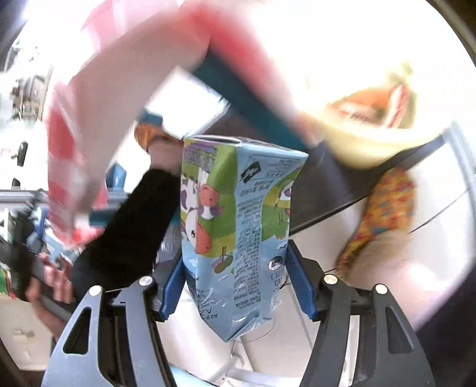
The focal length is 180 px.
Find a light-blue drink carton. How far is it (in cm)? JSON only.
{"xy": [238, 226], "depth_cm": 8.3}
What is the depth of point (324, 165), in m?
0.346
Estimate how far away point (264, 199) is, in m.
0.088
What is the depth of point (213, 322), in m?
0.090
